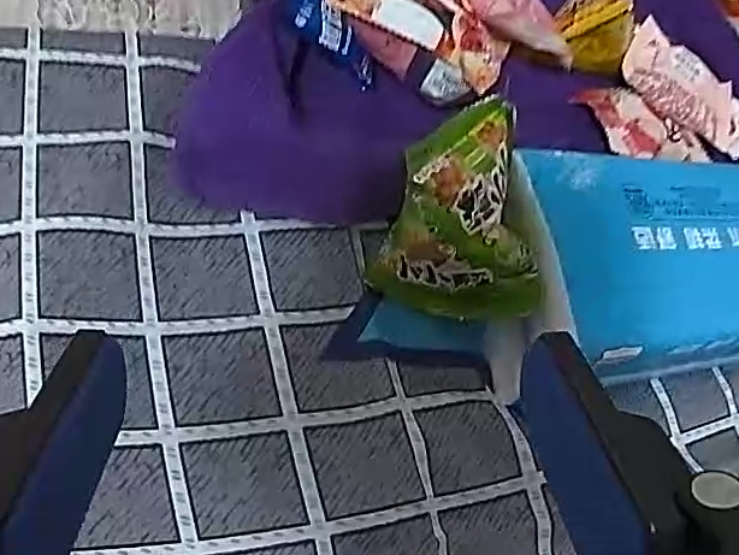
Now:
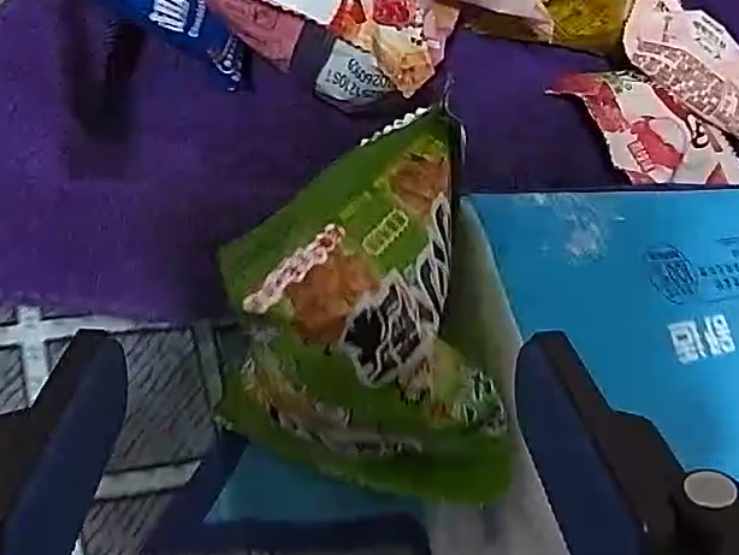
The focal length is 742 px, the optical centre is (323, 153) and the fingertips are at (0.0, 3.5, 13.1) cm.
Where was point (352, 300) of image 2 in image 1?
[461, 184]
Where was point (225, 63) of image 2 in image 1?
[362, 72]
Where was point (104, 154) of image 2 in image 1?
[299, 121]
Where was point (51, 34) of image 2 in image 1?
[267, 45]
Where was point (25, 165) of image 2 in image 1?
[263, 122]
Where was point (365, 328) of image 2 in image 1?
[466, 200]
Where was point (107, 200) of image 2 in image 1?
[311, 144]
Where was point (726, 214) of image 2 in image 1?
[680, 174]
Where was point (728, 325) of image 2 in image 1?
[673, 235]
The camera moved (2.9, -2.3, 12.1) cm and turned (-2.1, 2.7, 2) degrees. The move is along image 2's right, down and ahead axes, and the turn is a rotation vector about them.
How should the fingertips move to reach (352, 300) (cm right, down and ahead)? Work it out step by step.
Same point in image 1: (461, 184)
Lens distortion: small
With the camera's turn undone = (461, 184) rotated by (2.1, -2.7, -2) degrees = (426, 152)
Shift in y = 152 − 300 = -148 px
Pixels from centre = 152 − 153 = -1 px
Depth = (focal length × move down − pixels from centre × move ahead) / shift = (742 × (-2.3) − (-1) × 12.1) / (-148) = (-1706.6 − (-12.1)) / (-148) = -1694.5 / (-148) = 11.4 cm
Right of the camera = (x − centre x) × depth / focal length = (352 − 323) × 11.4 / 742 = 0.4 cm
Down from the camera = (y − centre y) × depth / focal length = (300 − 153) × 11.4 / 742 = 2.3 cm
From the fingertips = (right, down, depth) − fingertips = (0.4, 2.3, 11.4) − (0.0, 3.5, 13.1) = (0.4, -1.2, -1.7) cm
Between the fingers? maybe
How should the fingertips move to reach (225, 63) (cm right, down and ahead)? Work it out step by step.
Same point in image 1: (362, 72)
Lens distortion: small
With the camera's turn undone = (362, 72) rotated by (2.1, -2.7, -2) degrees = (324, 44)
Shift in x = 324 − 225 = 99 px
Pixels from centre = 324 − 323 = 1 px
Depth = (focal length × move right − pixels from centre × move ahead) / shift = (742 × 2.9 − 1 × 12.1) / 99 = (2151.8 − 12.1) / 99 = 2139.7 / 99 = 21.6 cm
Right of the camera = (x − centre x) × depth / focal length = (225 − 323) × 21.6 / 742 = -2.9 cm
Down from the camera = (y − centre y) × depth / focal length = (63 − 153) × 21.6 / 742 = -2.6 cm
From the fingertips = (right, down, depth) − fingertips = (-2.9, -2.6, 21.6) − (0.0, 3.5, 13.1) = (-2.9, -6.1, 8.5) cm
Between the fingers? no
